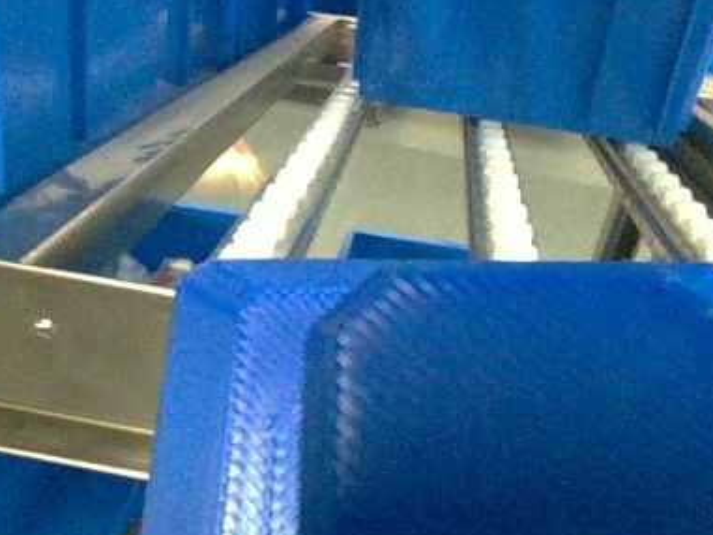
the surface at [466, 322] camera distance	7 cm
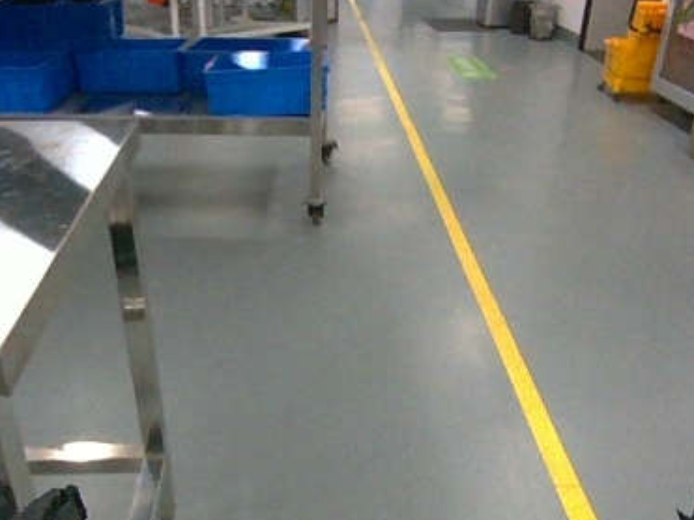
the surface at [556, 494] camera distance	154 cm
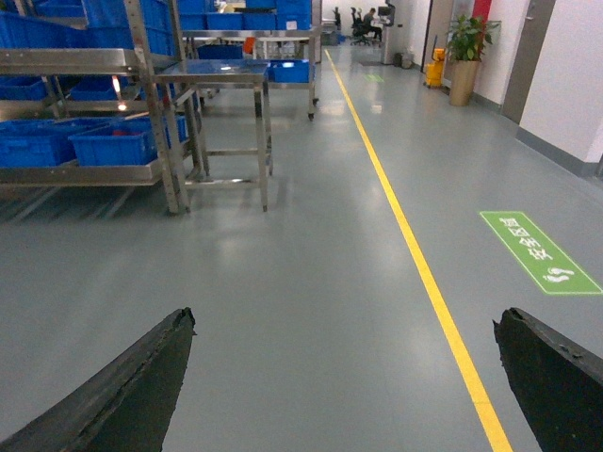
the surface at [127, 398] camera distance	7 cm
